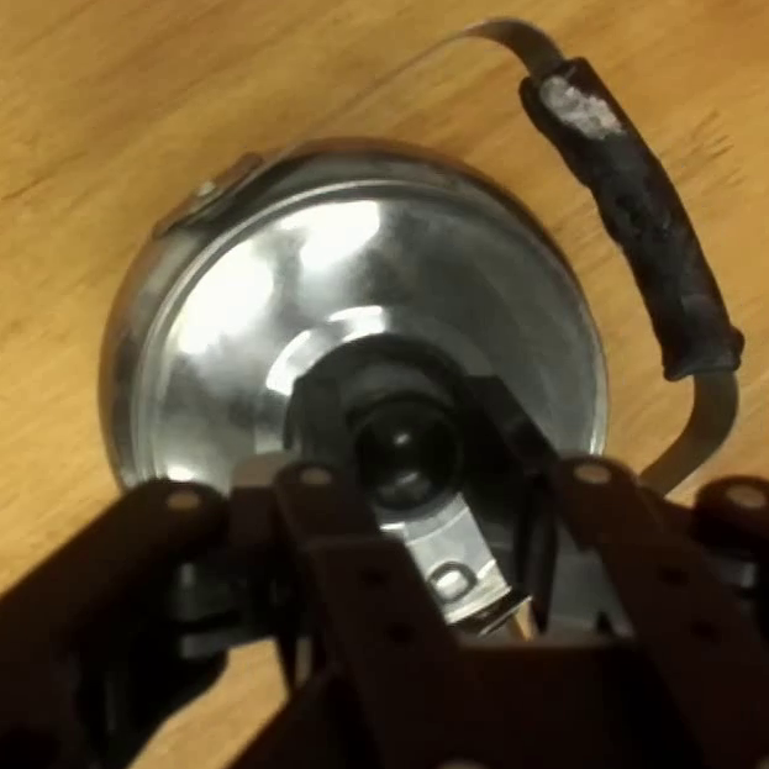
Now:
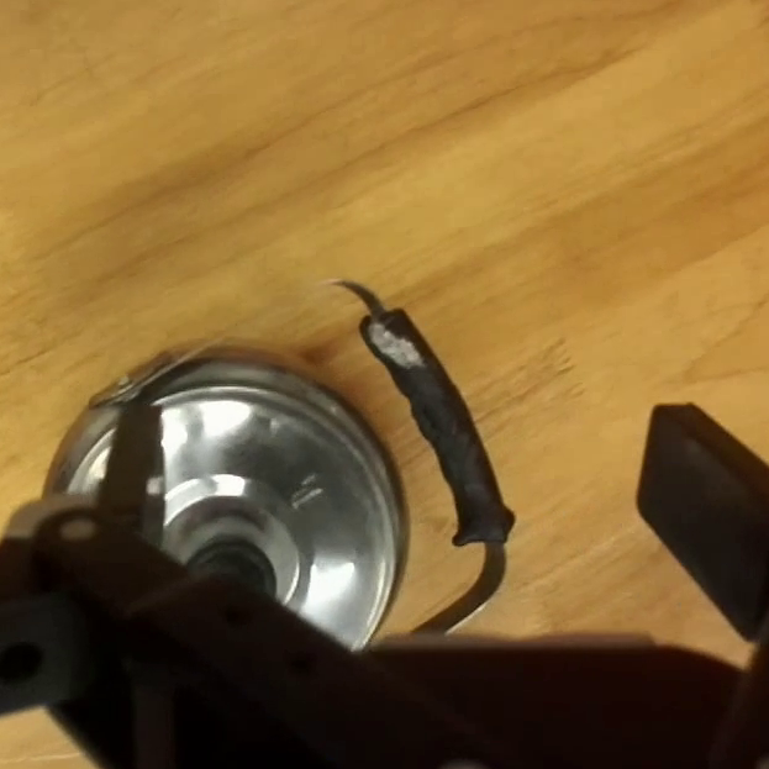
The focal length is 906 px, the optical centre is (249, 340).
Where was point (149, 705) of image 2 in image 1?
on the gripper
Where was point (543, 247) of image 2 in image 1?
out of view
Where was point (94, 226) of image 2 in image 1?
[90, 1]
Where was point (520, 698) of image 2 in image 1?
on the gripper
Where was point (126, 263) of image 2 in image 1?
[138, 51]
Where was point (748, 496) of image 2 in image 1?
on the gripper
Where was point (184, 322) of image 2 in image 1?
[222, 127]
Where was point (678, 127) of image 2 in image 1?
out of view
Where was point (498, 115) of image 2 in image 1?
out of view
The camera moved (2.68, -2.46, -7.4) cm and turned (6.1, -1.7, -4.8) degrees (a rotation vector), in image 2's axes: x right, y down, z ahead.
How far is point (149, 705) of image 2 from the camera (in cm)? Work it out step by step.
Same point in image 1: it moves with the camera, so can't triangulate
Depth by eye ≈ 9.5 cm
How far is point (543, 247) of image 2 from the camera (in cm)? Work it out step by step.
Same point in image 1: out of view, so can't triangulate
Depth by eye ≈ 31.8 cm
